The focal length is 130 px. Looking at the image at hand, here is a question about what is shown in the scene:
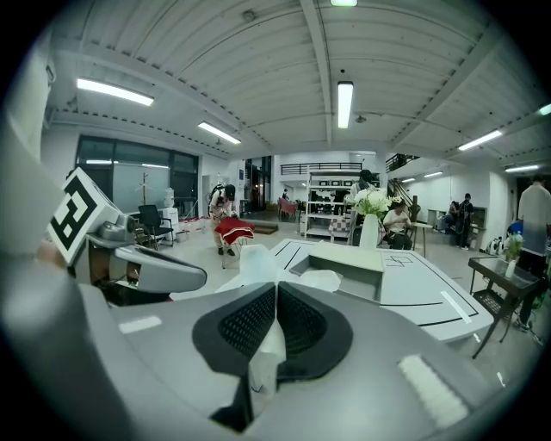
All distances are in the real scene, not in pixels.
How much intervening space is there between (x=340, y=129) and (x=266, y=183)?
3338 mm

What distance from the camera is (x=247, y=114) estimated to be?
2.218 meters

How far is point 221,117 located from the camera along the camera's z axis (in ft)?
6.672

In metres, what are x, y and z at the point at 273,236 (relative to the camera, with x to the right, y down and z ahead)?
(-0.140, 0.503, 3.505)

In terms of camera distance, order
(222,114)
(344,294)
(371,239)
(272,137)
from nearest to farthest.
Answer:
(344,294), (371,239), (222,114), (272,137)

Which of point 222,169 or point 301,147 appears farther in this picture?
point 222,169

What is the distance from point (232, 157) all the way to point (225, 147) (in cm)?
65.0

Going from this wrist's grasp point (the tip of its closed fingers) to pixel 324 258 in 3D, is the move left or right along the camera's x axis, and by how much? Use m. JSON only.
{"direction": "right", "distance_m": 0.149}

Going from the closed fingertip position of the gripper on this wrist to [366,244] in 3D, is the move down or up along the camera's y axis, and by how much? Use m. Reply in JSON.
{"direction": "down", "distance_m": 0.063}

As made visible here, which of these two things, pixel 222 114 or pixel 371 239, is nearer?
pixel 371 239

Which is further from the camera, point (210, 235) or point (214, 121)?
point (210, 235)

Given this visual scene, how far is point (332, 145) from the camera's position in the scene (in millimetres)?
3319

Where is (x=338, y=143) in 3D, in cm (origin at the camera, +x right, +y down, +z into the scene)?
(174.1, -216.0, 323.2)

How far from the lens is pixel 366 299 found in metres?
0.218

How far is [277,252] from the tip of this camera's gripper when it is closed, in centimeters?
49.5

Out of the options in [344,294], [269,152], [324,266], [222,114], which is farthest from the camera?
[269,152]

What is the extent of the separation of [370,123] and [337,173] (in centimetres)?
143.0

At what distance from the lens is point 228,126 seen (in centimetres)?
261.4

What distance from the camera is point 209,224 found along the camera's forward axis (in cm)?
369.1

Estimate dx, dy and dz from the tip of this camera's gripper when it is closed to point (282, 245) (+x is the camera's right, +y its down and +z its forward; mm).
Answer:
(31, 95, 591)

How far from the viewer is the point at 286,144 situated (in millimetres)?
3790

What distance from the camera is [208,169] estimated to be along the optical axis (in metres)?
3.951

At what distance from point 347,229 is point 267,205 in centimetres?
372.1

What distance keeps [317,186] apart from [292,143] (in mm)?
1681

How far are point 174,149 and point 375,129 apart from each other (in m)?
5.514

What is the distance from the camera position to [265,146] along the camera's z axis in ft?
11.999

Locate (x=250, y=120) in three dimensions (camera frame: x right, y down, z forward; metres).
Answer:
(-0.633, -2.188, 2.444)
